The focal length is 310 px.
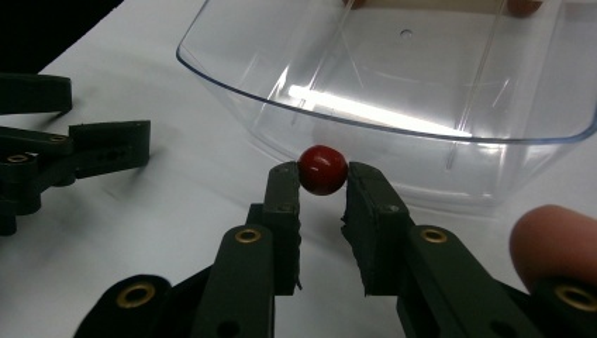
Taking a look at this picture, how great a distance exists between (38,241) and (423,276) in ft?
0.623

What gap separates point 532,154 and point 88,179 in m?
0.223

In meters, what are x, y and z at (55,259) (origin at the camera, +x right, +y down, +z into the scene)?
(-0.121, 0.045, 0.151)

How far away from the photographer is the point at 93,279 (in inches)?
5.52

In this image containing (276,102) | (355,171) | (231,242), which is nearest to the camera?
(231,242)

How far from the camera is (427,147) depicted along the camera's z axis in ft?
0.446

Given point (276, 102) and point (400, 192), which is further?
point (276, 102)

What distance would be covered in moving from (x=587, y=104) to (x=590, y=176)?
0.036 m

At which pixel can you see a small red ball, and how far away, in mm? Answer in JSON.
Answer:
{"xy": [323, 169], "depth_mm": 91}

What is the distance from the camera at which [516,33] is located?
0.158 m

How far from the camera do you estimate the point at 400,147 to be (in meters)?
0.139

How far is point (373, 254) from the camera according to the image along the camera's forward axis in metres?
0.073

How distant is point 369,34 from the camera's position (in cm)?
18.3

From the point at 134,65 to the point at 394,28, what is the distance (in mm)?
185

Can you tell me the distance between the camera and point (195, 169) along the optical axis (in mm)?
161

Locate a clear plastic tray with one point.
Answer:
(393, 90)

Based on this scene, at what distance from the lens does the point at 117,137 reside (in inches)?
5.79

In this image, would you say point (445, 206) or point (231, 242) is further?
point (445, 206)

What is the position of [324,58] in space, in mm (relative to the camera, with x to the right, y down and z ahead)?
(16, -66, 182)
